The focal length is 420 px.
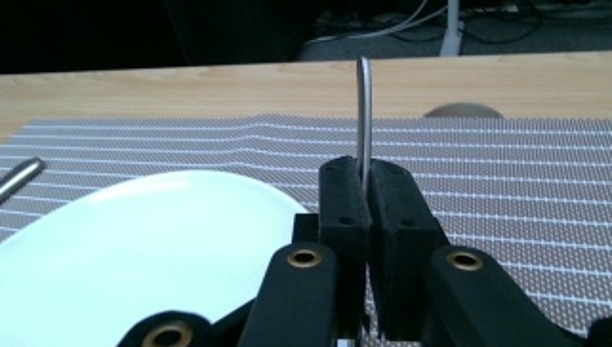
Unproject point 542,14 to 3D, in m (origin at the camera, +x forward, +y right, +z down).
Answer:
(1.571, 0.933, -0.628)

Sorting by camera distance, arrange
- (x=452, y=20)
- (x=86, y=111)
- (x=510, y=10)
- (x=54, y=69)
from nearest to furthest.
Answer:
(x=86, y=111)
(x=54, y=69)
(x=452, y=20)
(x=510, y=10)

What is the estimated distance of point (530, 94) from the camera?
0.25 meters

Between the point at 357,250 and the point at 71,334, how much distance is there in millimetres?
163

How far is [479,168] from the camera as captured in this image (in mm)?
208

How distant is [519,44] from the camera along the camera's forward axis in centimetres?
143.8

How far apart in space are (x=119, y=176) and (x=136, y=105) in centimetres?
9.4

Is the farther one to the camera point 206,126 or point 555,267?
point 206,126

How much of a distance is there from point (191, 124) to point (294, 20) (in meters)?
1.46

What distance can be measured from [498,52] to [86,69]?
1.38 meters

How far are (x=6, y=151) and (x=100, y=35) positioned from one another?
1110mm

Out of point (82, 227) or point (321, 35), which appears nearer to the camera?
point (82, 227)

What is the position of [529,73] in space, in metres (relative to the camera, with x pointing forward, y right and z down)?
(0.261, 0.146, -0.065)

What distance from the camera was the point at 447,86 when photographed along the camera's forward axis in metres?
0.27

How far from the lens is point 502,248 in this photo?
0.562ft

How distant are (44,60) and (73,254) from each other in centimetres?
131.1

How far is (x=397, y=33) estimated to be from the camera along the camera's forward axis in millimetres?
1719

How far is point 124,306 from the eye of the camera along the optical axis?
0.620 feet

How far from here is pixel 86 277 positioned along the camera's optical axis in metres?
0.21

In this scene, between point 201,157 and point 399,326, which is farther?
point 201,157

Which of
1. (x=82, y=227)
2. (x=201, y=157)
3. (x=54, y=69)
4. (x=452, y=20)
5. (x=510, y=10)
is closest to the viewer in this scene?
(x=82, y=227)

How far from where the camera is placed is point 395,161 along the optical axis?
227 millimetres

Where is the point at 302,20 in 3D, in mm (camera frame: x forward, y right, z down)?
(1724, -14, -643)
